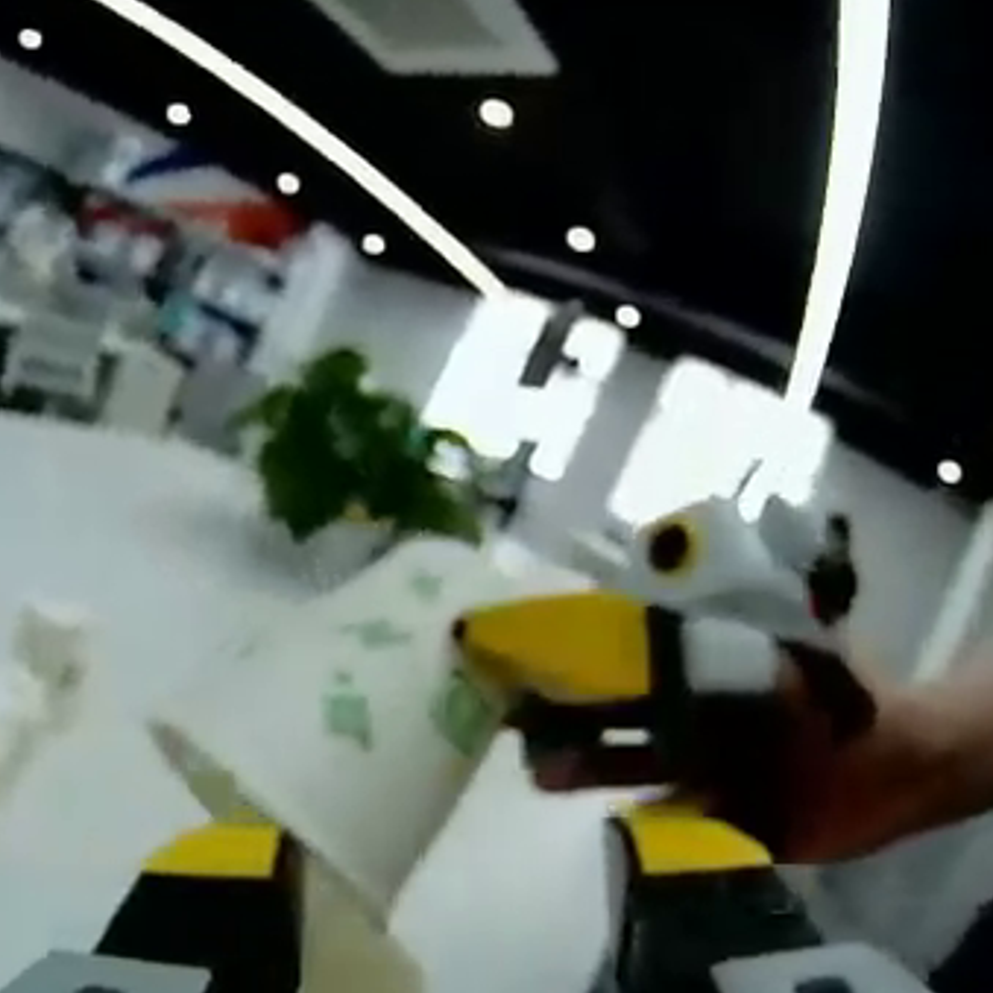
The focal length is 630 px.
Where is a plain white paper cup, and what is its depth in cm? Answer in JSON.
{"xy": [347, 724], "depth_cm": 11.2}
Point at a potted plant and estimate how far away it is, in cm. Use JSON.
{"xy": [347, 455], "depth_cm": 76.3}
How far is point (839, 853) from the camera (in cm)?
20.4
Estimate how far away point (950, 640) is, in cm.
383.2
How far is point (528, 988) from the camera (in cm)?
32.5
